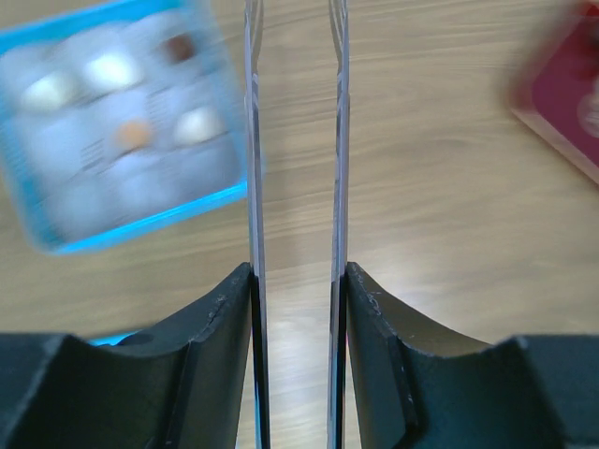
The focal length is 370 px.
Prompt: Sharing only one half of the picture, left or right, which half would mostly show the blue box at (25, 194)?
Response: left

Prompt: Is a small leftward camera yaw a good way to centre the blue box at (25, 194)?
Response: yes

